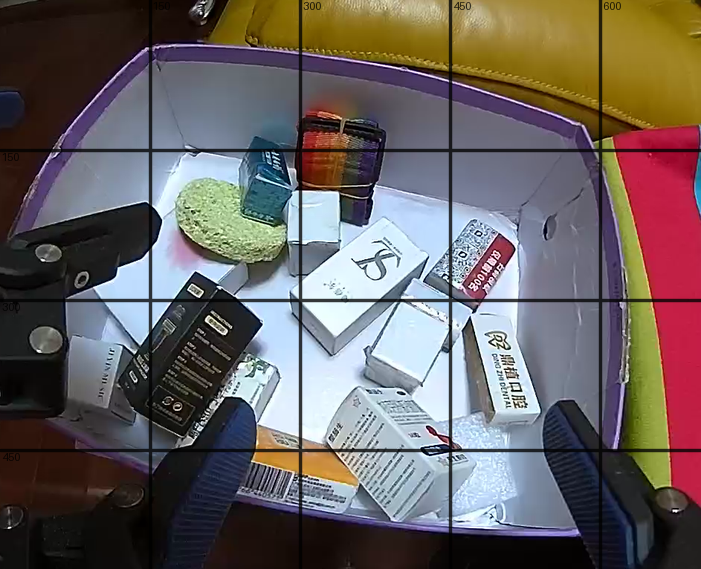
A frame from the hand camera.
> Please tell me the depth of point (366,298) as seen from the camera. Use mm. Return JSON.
{"answer_mm": 277}
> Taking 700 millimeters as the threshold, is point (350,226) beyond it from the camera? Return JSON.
{"answer": false}
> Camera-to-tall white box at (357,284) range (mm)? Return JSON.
{"answer_mm": 280}
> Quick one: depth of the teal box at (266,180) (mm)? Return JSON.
{"answer_mm": 271}
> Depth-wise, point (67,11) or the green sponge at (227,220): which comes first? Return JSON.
{"answer": "green sponge at (227,220)"}
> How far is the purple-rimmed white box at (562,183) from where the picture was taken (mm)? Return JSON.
{"answer_mm": 260}
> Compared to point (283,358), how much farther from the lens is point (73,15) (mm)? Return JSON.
{"answer_mm": 924}
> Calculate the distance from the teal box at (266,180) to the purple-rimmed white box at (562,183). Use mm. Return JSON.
{"answer_mm": 181}
